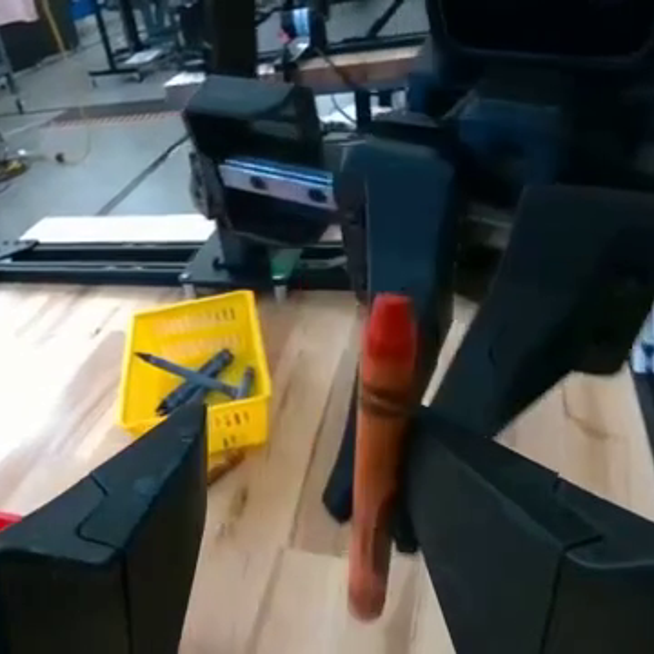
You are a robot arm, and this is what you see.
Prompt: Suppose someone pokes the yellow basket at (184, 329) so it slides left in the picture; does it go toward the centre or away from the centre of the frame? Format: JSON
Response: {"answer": "away from the centre"}

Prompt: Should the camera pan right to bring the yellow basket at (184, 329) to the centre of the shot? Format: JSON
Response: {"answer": "no"}

